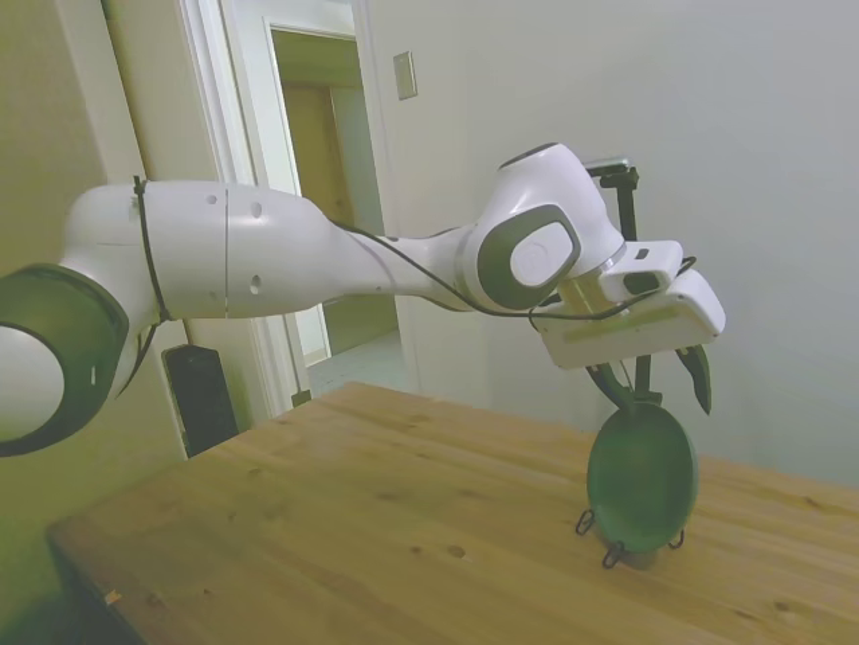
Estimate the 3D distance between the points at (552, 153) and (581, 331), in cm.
20.7
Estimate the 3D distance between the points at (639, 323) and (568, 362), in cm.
10.8
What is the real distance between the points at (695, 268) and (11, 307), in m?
0.555
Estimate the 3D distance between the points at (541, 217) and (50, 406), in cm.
39.7
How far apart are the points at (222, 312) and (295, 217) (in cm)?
9.5
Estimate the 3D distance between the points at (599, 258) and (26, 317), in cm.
46.3
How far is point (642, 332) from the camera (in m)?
0.561
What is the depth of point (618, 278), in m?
0.521
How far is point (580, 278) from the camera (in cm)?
53.5
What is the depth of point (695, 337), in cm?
53.2
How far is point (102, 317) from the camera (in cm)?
34.2
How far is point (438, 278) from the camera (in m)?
0.567
